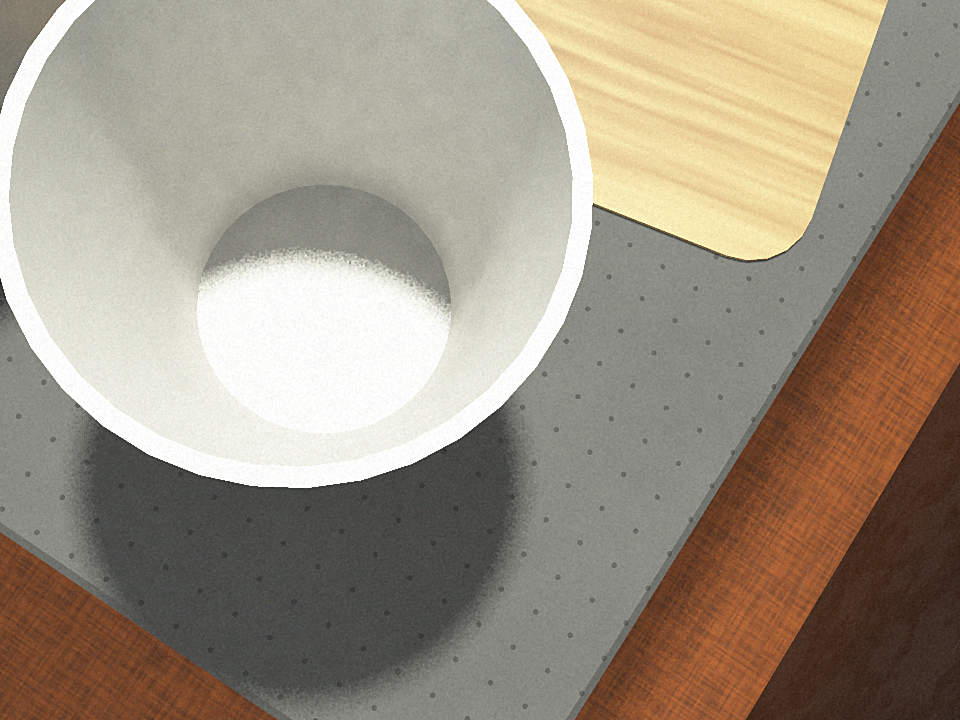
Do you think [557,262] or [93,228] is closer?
[557,262]

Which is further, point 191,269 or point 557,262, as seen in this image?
point 191,269

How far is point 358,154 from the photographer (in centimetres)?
27.1

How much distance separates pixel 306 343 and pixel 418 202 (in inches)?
1.55

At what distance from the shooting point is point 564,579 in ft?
0.931

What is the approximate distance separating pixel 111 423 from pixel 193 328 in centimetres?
9.6

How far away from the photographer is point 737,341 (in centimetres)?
29.4

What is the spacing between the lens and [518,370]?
0.616ft

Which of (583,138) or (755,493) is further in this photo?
(755,493)

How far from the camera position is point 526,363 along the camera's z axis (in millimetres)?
188

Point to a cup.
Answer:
(291, 224)

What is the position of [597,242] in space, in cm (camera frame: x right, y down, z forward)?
(2.7, -2.7, 29.5)

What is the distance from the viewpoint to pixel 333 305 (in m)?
0.284

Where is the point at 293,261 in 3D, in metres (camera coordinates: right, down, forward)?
(-0.041, -0.022, 0.285)

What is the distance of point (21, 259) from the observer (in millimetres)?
186

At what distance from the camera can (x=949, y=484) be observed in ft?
3.438

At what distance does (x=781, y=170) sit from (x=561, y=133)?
11.9cm

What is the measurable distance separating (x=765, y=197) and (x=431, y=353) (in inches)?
3.37
